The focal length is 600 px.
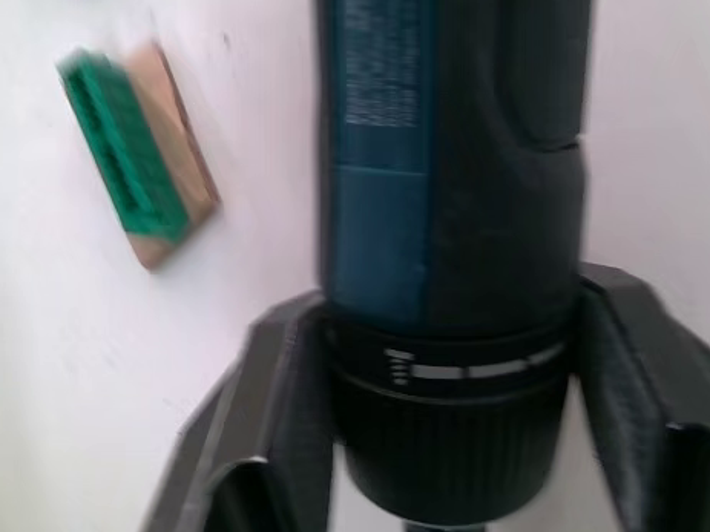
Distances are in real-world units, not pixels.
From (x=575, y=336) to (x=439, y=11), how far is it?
0.158 ft

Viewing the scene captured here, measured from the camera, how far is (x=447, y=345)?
0.245 ft

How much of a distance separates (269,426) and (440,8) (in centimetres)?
4.9

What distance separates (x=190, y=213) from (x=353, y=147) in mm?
75

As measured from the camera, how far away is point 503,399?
77mm

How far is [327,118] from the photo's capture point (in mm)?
74

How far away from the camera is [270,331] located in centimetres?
7.9

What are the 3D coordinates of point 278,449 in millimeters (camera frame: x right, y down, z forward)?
(-8, 19, 65)

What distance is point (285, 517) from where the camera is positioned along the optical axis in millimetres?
66

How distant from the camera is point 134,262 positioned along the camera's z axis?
14.7 centimetres

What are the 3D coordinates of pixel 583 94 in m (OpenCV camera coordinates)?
(0.029, -0.022, 0.072)

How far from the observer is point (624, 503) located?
6.8 centimetres

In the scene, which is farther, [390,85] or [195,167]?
[195,167]

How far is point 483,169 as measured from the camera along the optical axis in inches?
2.68

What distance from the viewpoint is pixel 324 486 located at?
0.255 feet

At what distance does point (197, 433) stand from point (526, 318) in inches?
1.63

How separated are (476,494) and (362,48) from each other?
62 mm

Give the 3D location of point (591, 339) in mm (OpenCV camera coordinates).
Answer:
(32, 10, 79)

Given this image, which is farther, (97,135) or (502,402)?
(97,135)
